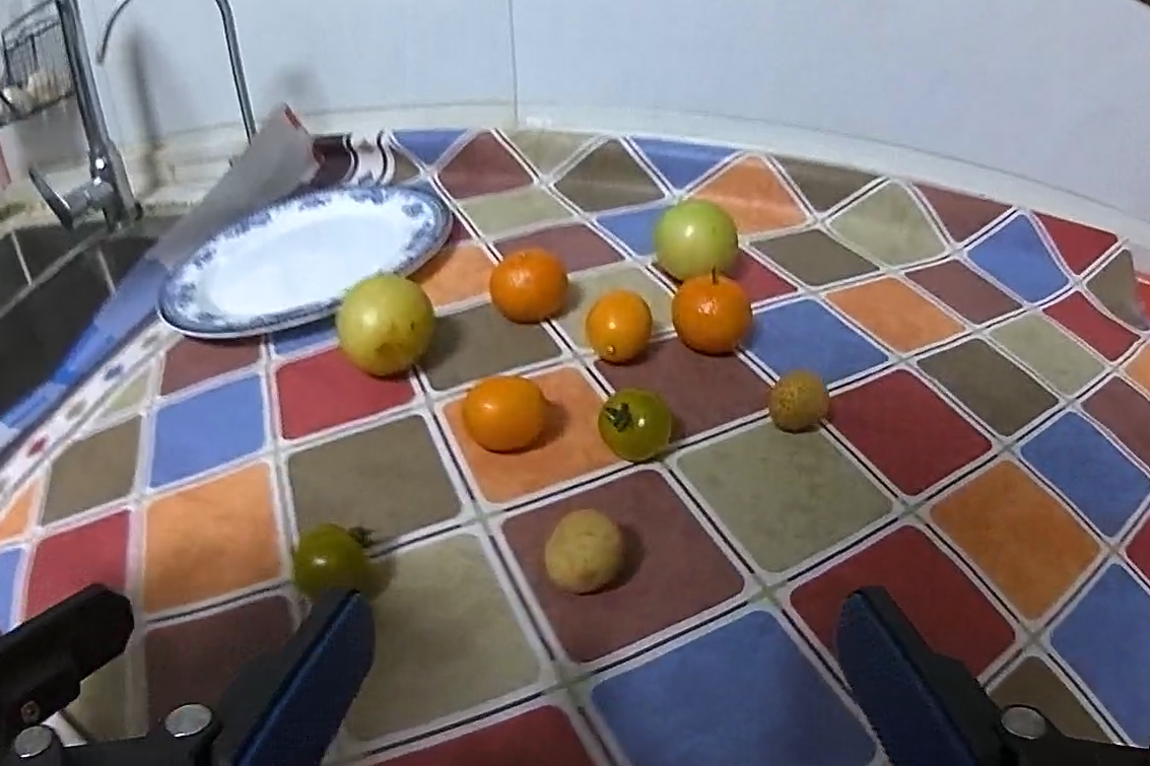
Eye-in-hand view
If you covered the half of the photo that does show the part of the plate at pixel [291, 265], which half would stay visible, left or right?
right

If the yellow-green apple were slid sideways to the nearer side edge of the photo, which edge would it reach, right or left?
left

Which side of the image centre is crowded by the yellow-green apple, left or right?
left

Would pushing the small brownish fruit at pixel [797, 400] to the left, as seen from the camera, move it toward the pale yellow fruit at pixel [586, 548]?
yes

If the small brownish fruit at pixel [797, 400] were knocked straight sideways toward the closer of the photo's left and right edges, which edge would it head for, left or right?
right

